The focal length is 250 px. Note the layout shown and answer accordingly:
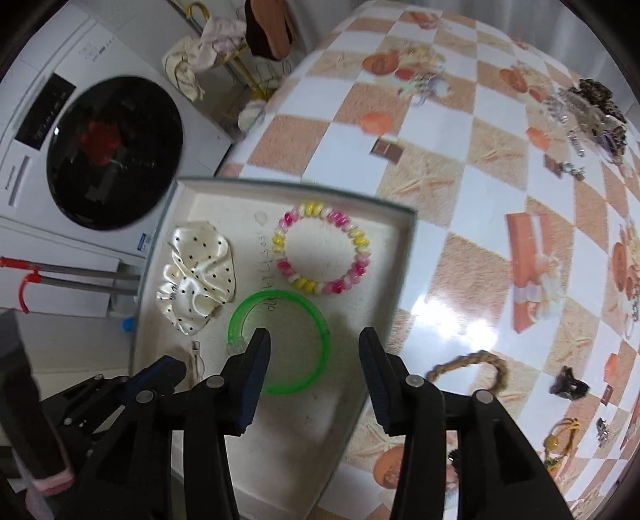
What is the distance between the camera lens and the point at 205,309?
0.167m

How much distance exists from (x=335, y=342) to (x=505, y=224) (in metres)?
0.163

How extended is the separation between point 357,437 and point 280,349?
9.3 cm

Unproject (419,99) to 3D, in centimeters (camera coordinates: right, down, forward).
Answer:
(10.3, -16.9, 18.0)

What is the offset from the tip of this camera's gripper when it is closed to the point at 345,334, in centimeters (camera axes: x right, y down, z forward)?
(2.1, 0.6, 3.8)

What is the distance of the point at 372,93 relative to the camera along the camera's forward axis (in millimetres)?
193

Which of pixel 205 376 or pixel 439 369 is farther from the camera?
pixel 205 376

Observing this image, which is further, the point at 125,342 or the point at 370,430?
the point at 125,342

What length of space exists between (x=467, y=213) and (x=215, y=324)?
0.738ft

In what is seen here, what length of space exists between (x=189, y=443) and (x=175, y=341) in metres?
0.193

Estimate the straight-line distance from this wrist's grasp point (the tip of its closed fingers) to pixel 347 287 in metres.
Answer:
0.053

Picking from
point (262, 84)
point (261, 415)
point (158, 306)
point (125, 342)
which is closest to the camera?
point (261, 415)

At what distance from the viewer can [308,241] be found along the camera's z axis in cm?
18.3

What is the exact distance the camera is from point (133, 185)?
598 mm

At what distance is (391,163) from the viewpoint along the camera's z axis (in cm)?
18.0

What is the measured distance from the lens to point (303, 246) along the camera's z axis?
0.601 ft

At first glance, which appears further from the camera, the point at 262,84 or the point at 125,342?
the point at 262,84

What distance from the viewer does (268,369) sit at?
0.177 meters

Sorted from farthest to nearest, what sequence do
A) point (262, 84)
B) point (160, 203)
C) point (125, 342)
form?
point (262, 84)
point (160, 203)
point (125, 342)

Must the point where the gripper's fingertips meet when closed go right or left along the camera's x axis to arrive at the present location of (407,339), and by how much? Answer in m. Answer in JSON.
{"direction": "right", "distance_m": 0.064}

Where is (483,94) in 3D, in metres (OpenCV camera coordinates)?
(0.182, -0.191, 0.162)

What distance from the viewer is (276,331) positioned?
18.0cm

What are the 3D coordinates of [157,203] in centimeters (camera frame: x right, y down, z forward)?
(-55.5, -24.6, 72.2)

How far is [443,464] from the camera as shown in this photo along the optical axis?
0.131ft

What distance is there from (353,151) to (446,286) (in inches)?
5.20

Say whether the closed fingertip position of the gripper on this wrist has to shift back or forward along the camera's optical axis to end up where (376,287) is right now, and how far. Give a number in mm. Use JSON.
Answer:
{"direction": "forward", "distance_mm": 37}

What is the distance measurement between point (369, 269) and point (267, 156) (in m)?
0.142
